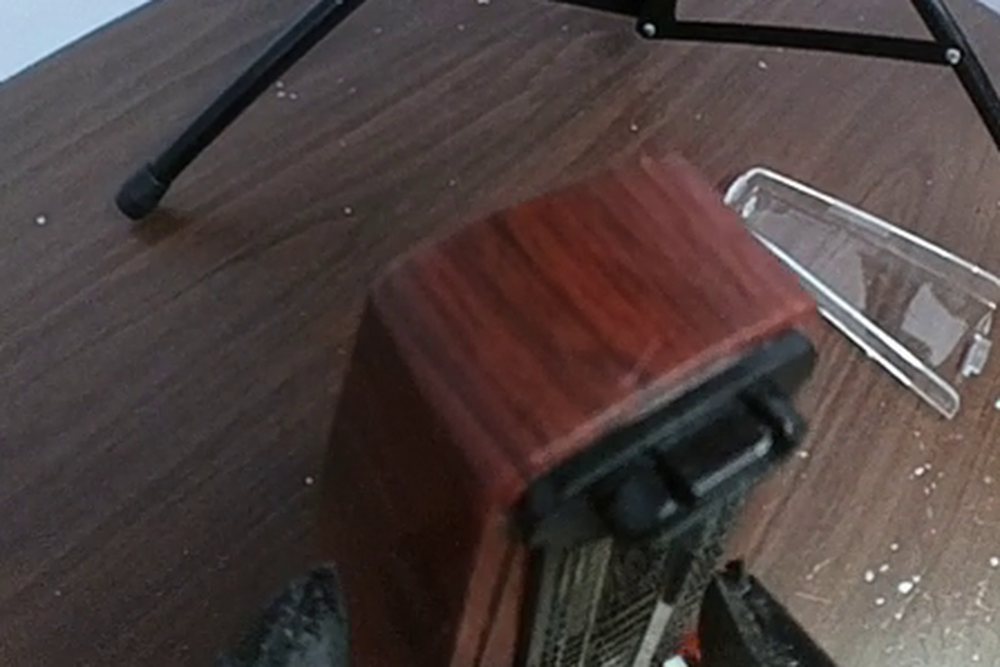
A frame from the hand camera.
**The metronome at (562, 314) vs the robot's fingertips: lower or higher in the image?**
Higher.

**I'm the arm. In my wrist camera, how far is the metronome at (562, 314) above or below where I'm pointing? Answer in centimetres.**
5.3 centimeters up.

